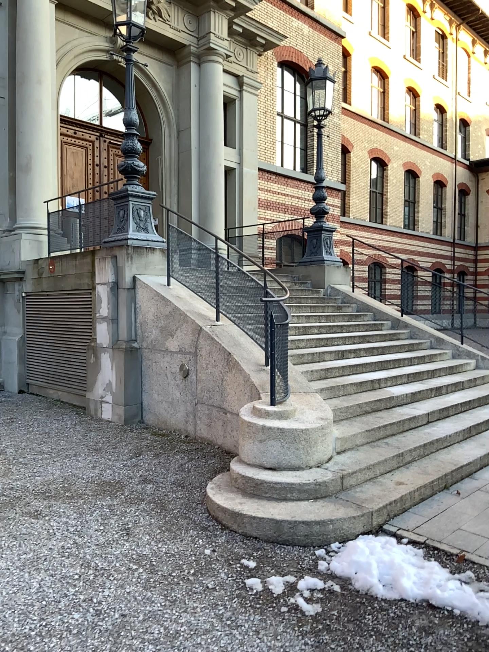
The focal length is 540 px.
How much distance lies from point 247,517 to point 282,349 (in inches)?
61.2

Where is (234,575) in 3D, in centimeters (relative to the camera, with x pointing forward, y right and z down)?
(317, -5, 151)

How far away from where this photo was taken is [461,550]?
3.51m

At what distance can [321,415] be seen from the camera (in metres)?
4.49

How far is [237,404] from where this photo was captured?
4797 millimetres

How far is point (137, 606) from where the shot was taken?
283 cm

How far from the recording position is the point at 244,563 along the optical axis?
3.32 metres

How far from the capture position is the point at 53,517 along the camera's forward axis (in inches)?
152

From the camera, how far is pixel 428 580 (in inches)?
124

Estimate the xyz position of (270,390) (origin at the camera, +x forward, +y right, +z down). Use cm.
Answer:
(466, 23, 61)

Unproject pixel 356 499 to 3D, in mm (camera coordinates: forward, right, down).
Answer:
(3996, 839, 1338)

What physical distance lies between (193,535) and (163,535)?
206 mm

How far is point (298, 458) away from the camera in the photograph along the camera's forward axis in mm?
4230

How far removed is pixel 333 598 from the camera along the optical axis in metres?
2.97
